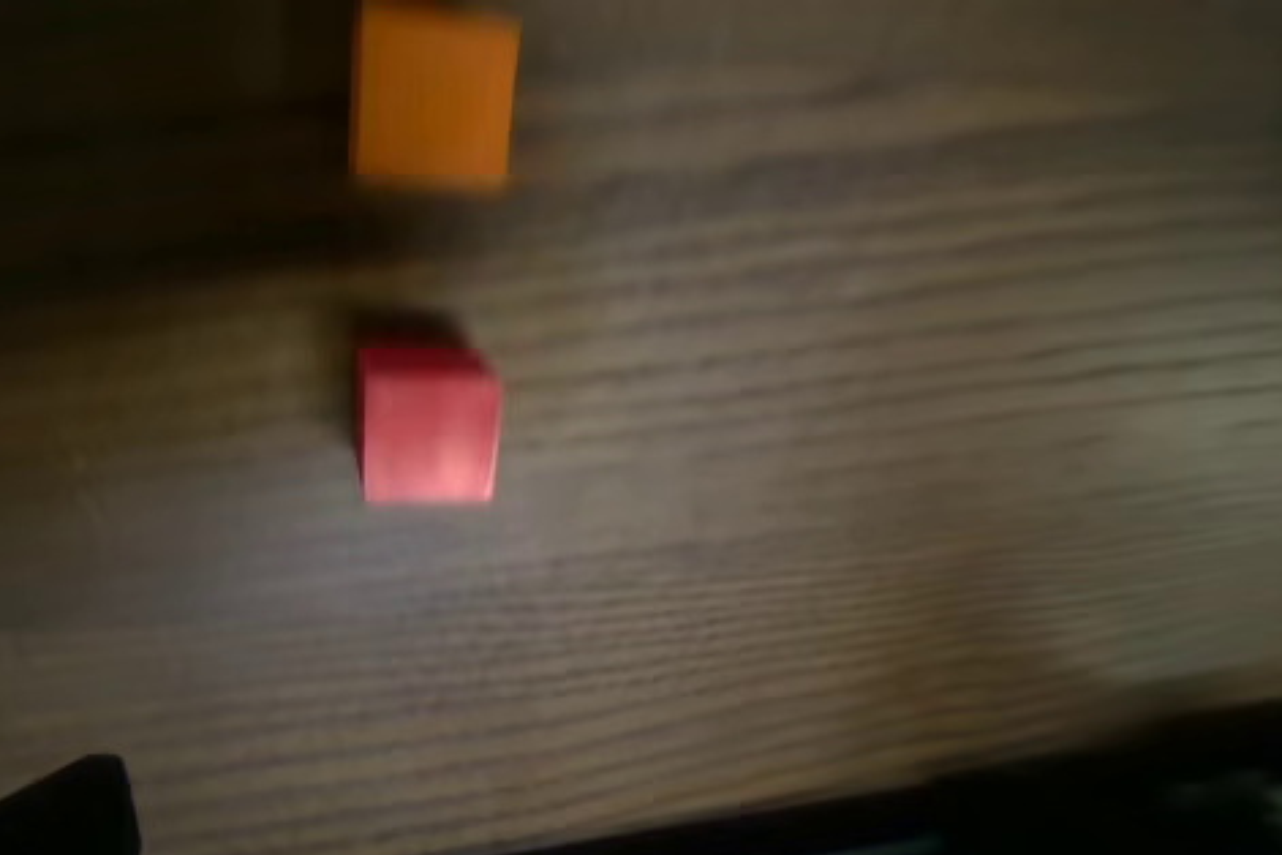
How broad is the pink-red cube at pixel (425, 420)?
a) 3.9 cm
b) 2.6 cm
b) 2.6 cm

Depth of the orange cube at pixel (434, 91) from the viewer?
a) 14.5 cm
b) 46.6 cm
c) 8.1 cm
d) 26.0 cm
a) 14.5 cm

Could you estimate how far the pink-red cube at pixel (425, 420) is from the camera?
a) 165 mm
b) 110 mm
a) 165 mm

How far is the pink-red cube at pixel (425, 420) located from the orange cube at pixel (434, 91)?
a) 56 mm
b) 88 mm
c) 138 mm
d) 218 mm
a) 56 mm

